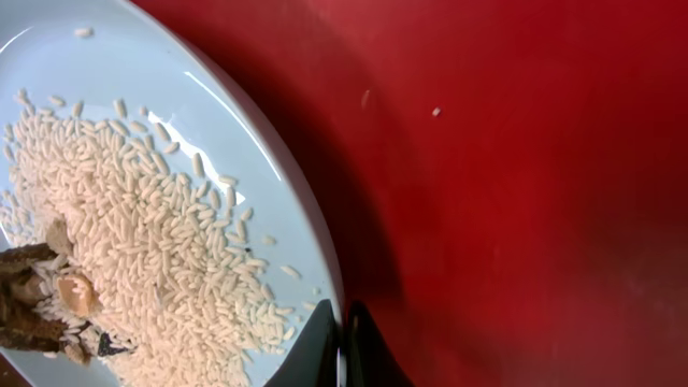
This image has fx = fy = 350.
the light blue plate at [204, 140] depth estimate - 9.6 centimeters
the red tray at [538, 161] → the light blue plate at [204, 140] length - 8.4 centimeters
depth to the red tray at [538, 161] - 7.8 centimeters
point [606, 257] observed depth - 8.0 centimeters
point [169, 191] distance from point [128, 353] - 8.1 centimeters
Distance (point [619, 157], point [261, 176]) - 8.3 centimeters
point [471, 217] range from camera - 8.7 centimeters
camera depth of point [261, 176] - 9.4 centimeters
